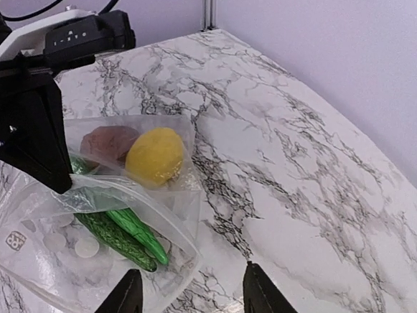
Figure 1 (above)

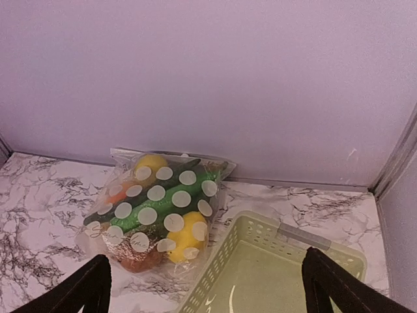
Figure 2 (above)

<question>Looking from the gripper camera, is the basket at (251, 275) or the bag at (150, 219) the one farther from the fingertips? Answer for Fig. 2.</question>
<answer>the basket</answer>
